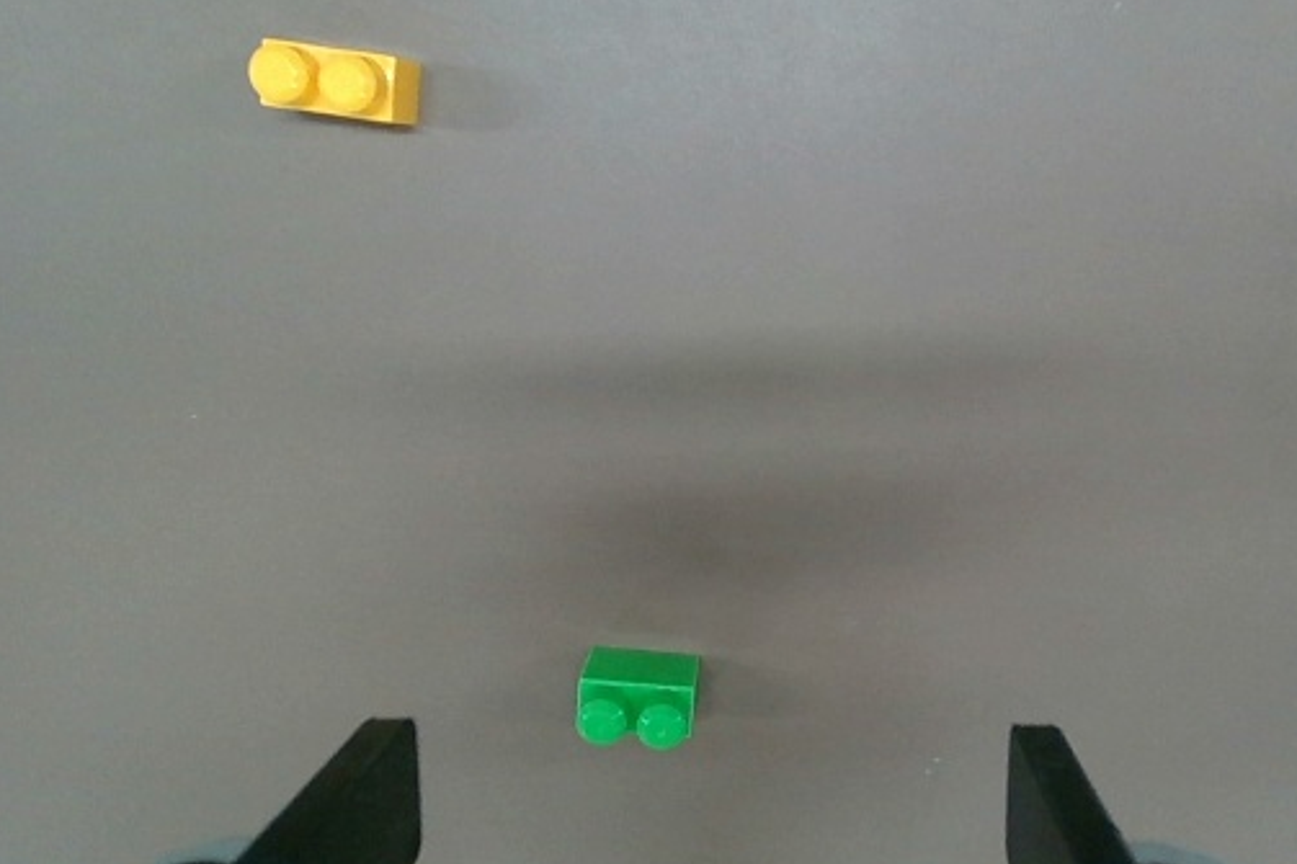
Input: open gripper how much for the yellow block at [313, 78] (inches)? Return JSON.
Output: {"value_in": 1.2}
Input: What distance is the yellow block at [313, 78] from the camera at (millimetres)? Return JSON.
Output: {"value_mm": 457}
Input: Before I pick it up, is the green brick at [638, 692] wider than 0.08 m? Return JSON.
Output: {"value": false}
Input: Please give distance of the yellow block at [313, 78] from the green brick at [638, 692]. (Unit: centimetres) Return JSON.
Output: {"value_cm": 34.9}
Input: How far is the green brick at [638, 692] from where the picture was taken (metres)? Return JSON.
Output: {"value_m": 0.542}
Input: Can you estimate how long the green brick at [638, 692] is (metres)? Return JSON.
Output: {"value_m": 0.064}
